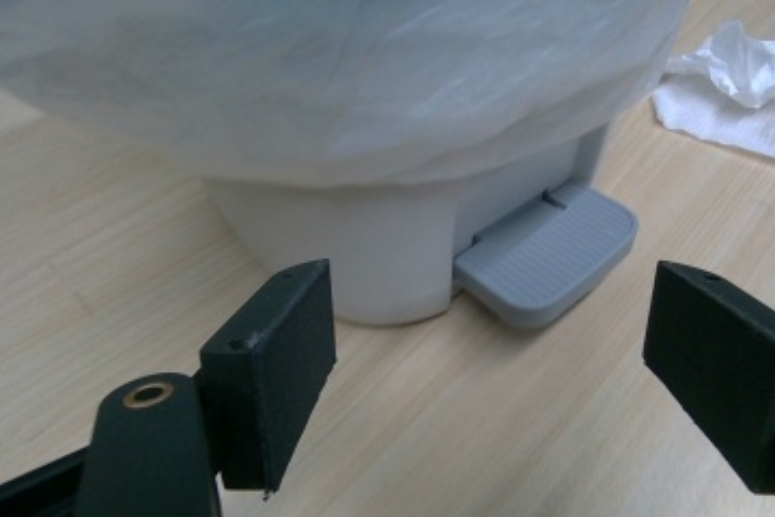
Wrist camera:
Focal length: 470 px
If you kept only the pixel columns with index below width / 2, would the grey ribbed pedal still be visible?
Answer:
no
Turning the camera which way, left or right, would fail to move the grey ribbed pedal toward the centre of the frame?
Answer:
left
